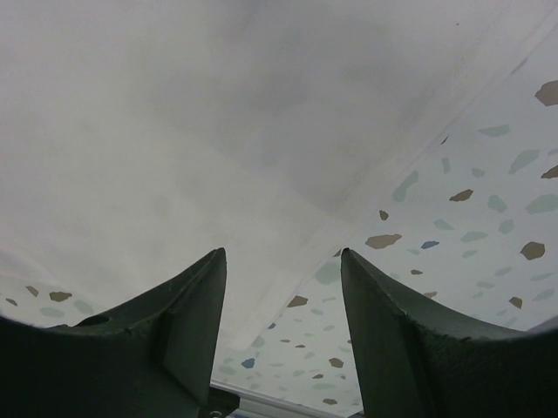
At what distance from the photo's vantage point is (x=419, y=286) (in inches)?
9.95

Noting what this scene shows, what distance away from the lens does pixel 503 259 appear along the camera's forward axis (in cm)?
23.3

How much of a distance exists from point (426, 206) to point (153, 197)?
0.536ft

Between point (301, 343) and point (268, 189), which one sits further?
point (301, 343)

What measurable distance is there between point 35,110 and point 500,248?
0.284 m

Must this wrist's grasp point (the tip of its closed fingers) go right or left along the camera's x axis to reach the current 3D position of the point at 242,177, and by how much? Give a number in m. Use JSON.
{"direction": "left", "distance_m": 0.023}

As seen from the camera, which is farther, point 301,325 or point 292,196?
point 301,325

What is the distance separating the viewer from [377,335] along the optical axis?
0.090 meters

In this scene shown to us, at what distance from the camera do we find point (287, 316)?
11.06 inches

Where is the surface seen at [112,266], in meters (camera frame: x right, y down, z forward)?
(-0.124, 0.037, 0.245)

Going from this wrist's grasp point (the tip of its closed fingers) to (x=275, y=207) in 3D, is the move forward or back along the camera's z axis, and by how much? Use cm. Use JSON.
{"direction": "forward", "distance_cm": 5.8}

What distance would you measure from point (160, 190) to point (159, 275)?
80 millimetres

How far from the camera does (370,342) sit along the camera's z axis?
3.81 inches

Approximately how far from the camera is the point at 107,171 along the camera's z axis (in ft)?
0.630

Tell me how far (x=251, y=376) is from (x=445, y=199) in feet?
0.877

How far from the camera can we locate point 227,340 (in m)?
0.307

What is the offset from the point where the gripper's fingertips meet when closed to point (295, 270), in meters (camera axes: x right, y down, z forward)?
(0.008, 0.022, 0.095)

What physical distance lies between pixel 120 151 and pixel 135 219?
0.158 feet

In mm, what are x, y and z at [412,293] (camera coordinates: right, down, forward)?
(34, 21, 93)

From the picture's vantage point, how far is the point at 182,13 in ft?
0.463

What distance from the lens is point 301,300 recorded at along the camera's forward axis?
0.266 m

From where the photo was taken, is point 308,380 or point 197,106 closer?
point 197,106

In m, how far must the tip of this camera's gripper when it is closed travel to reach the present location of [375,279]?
0.054

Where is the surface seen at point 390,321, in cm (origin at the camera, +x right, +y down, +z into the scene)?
(2.4, 2.5, 7.9)

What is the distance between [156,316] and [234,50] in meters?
0.121

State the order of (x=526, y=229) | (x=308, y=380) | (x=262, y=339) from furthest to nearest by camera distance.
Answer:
(x=308, y=380)
(x=262, y=339)
(x=526, y=229)

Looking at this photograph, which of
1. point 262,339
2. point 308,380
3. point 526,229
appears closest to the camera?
point 526,229
